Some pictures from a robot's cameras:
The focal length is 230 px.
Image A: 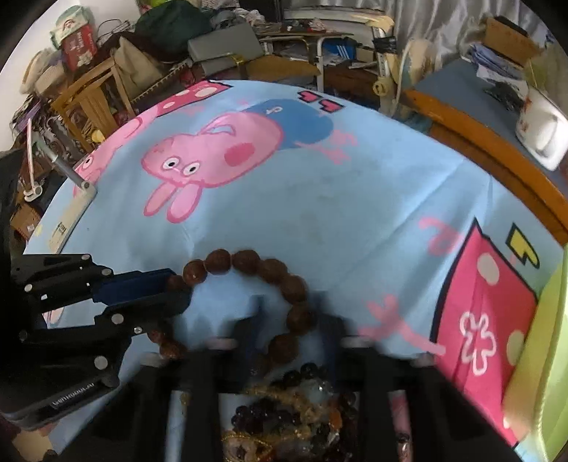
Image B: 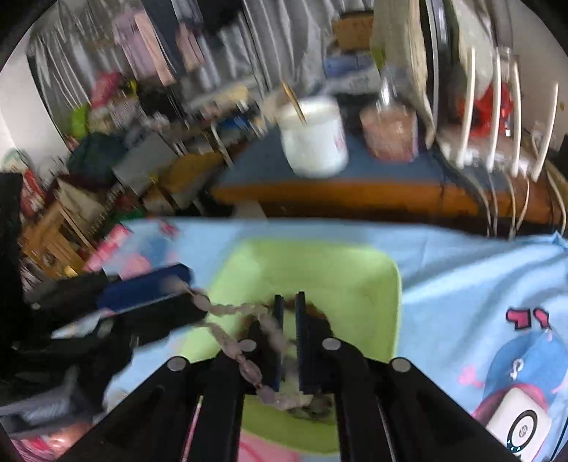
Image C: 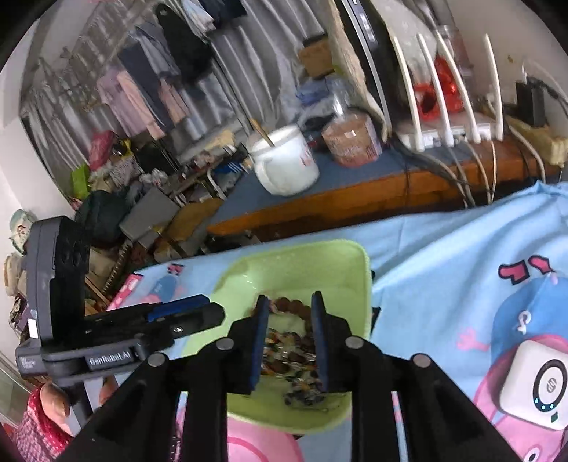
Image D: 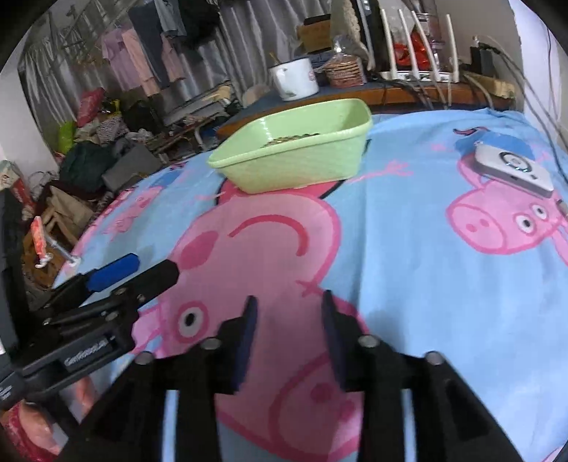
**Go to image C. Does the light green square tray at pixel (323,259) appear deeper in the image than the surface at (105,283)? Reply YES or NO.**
NO

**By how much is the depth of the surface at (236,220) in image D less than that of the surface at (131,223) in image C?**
1.221 m

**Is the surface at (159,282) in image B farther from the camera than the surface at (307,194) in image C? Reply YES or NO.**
NO

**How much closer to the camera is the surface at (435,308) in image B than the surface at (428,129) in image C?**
0.085 m

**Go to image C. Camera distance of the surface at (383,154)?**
0.314 m

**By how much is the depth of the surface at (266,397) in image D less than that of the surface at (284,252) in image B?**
0.136 m

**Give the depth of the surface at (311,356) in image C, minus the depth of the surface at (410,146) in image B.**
-0.086 m

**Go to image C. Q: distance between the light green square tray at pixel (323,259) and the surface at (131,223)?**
1.715 m

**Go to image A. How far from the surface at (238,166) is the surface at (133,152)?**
0.188 m

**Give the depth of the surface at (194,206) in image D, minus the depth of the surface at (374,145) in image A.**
0.080 m

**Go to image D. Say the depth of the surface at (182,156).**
1.775 m

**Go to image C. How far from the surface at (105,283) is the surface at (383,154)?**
1.823 m

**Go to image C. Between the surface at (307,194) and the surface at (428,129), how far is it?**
0.217 m

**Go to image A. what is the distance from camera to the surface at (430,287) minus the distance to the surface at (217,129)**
-0.123 m

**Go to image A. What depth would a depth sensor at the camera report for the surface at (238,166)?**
0.196 m

